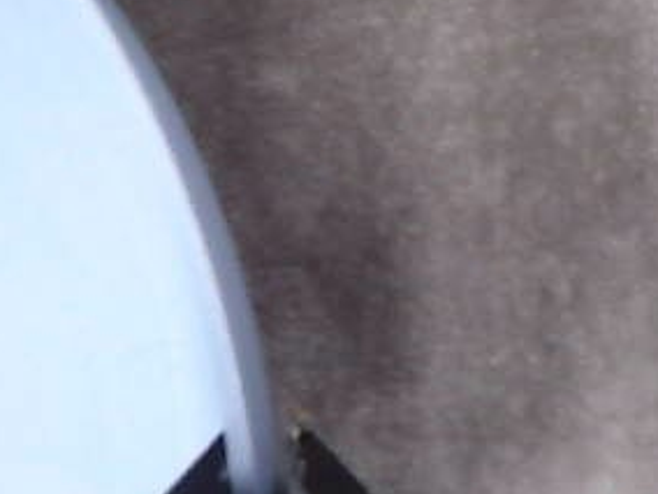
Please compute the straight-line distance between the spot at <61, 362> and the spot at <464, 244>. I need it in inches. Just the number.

3.1

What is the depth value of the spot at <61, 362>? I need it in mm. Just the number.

166

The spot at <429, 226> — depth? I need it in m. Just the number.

0.200

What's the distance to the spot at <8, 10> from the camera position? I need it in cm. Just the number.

15.6

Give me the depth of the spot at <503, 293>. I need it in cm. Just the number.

19.3

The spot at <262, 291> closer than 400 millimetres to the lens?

yep

